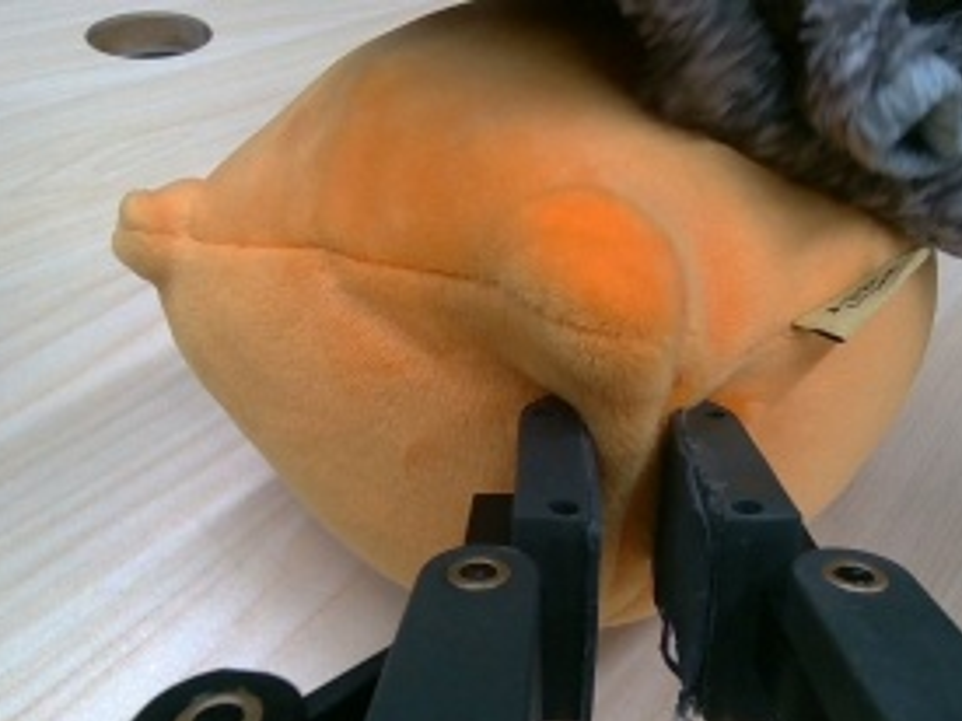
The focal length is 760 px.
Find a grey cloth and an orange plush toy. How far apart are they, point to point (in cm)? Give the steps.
Grey cloth: at (960, 113), depth ≈ 9.8 cm
Orange plush toy: at (470, 243), depth ≈ 9.3 cm
Offset in the image plane ≈ 6.6 cm
Depth offset = 9.8 − 9.3 = 0.5 cm
Total distance = √(offset in the image plane² + depth offset²) = √(6.6² + 0.5²) = 6.6 cm
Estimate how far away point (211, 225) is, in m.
0.120
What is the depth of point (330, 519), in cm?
13.0
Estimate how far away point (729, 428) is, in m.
0.093
